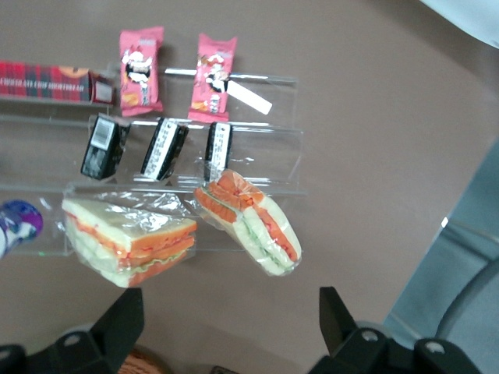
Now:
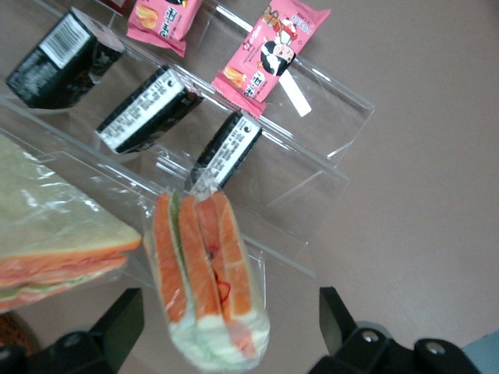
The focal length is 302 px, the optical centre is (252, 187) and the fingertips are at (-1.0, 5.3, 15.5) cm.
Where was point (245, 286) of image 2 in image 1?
[259, 193]
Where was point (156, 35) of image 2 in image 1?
[141, 106]
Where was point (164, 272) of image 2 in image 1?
[218, 213]
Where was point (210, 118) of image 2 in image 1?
[198, 139]
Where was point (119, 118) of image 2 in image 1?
[150, 160]
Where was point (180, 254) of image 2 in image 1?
[221, 202]
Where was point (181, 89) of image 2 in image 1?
[176, 126]
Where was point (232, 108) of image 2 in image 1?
[208, 124]
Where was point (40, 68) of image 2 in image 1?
[96, 155]
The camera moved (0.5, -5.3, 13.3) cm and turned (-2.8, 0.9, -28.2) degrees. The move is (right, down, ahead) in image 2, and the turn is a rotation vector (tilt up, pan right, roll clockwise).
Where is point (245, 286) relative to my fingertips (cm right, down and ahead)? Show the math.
In image 1: (259, 193)
Lens distortion: small
Without the rotation = (259, 193) rotated by (2.8, -0.9, 28.2) degrees = (254, 180)
Parallax in y = 180 - 286 = -106 px
Pixels from centre = 180 - 187 = -7 px
Depth = (focal length * move down - pixels from centre * move ahead) / parallax = (302 * (-5.3) - (-7) * 13.3) / (-106) = (-1600.6 - (-93.1)) / (-106) = -1507.5 / (-106) = 14.2 cm
Right of the camera = (x - centre x) * depth / focal length = (245 - 252) * 14.2 / 302 = -0.3 cm
Down from the camera = (y - centre y) * depth / focal length = (286 - 187) * 14.2 / 302 = 4.7 cm
From the fingertips = (right, down, depth) - fingertips = (-0.3, 4.7, 14.2) - (-1.0, 5.3, 15.5) = (0.7, -0.6, -1.3) cm
Would closing now pinch that exact spot? yes
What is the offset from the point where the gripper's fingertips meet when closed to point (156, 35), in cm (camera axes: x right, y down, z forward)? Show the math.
In image 1: (141, 106)
Lens distortion: small
Without the rotation = (141, 106) rotated by (2.8, -0.9, 28.2) degrees = (190, 45)
Parallax in x = 190 - 156 = 34 px
Pixels from centre = 190 - 252 = -62 px
Depth = (focal length * move right - pixels from centre * move ahead) / parallax = (302 * 0.5 - (-62) * 13.3) / 34 = (151 - (-824.6)) / 34 = 975.6 / 34 = 28.7 cm
Right of the camera ~ -9.3 cm
Down from the camera ~ -14.6 cm
From the fingertips = (right, down, depth) - fingertips = (-9.3, -14.6, 28.7) - (-1.0, 5.3, 15.5) = (-8.3, -19.9, 13.2) cm
Would closing now pinch that exact spot? no
